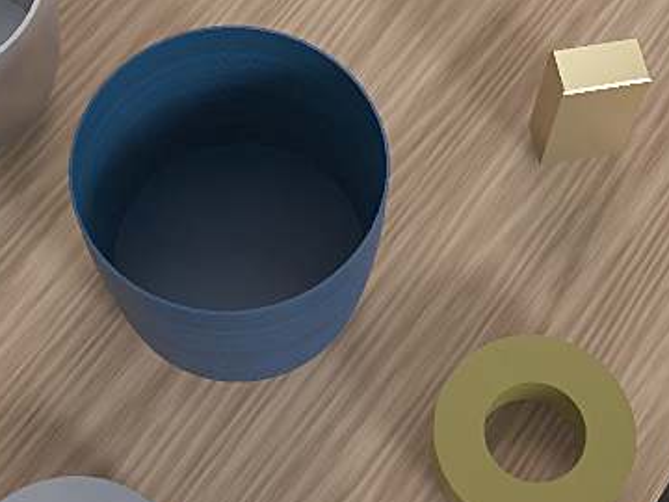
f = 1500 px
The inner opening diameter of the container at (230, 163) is 91 mm.
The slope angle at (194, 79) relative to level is 88°.
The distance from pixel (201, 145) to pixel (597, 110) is 135 mm.
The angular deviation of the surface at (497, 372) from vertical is 90°.
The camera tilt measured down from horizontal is 68°.
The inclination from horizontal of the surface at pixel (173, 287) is 0°.
